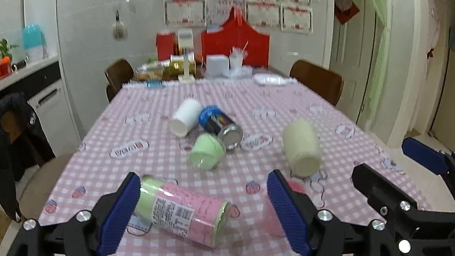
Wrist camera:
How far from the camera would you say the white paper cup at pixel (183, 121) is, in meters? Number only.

0.476

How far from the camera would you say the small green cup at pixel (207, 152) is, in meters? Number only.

0.366

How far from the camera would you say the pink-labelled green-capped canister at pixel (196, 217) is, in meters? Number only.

0.224

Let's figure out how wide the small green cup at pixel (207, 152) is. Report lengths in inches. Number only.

2.2

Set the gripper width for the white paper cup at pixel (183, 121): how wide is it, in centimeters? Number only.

5.8

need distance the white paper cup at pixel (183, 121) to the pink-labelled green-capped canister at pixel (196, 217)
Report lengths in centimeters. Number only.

27.9

